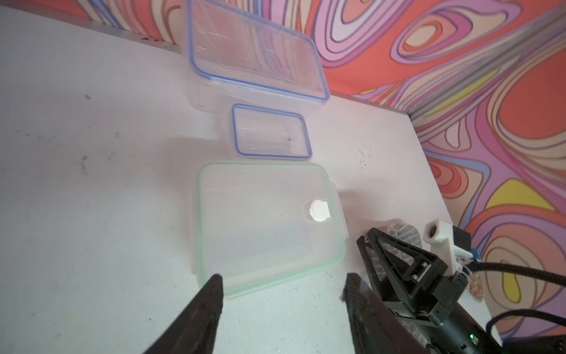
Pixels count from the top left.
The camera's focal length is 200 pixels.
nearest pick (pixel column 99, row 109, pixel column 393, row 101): Pixel column 99, row 109.
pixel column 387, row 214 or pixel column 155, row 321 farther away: Pixel column 387, row 214.
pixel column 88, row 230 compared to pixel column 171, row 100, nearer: Pixel column 88, row 230.
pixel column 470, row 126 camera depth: 587mm.
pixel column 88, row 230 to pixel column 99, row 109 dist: 149mm.
